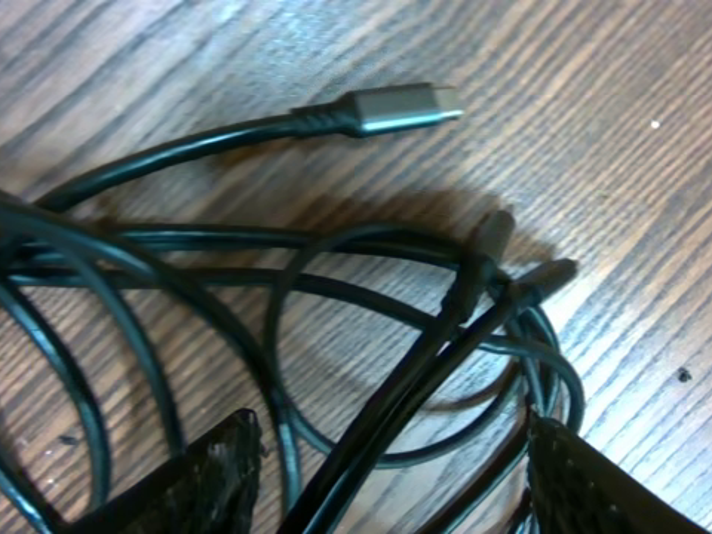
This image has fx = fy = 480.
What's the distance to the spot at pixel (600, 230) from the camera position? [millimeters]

137 mm

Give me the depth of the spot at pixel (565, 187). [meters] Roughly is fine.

0.13 m

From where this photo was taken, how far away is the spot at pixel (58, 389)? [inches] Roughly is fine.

5 in

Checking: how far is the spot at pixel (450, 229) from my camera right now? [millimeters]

133 mm

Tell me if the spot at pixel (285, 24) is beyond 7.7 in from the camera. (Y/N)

N

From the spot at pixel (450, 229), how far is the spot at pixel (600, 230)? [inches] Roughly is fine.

2 in

